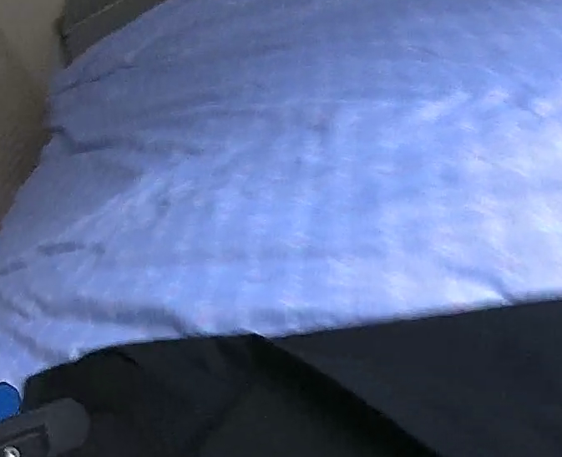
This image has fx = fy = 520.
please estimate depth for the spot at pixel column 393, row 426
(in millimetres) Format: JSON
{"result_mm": 351}
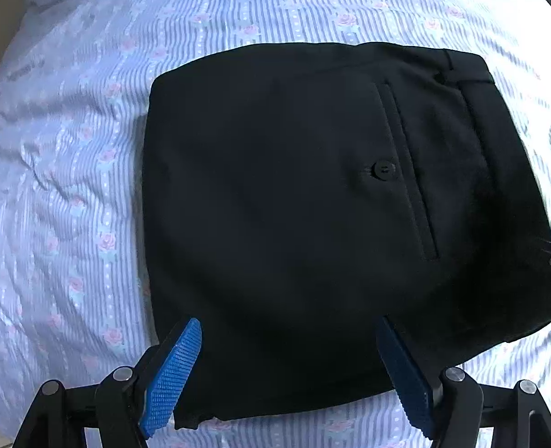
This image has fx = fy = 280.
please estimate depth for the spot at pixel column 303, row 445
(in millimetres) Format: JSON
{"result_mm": 181}
